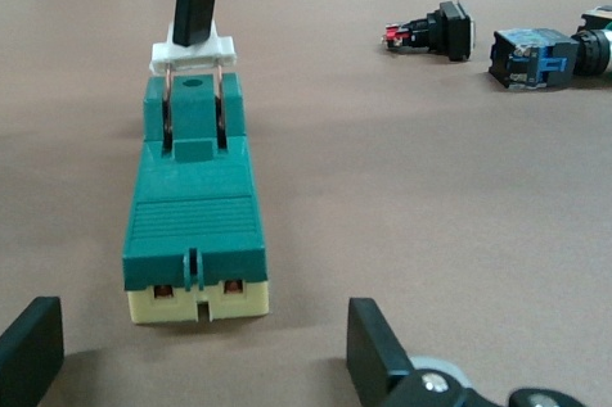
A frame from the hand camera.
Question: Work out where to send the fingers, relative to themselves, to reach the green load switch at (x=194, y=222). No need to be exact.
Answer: 0 cm to the left, 4 cm up and 0 cm back

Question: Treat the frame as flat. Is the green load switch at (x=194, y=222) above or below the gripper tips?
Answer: above

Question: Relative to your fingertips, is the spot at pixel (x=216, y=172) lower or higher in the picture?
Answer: higher

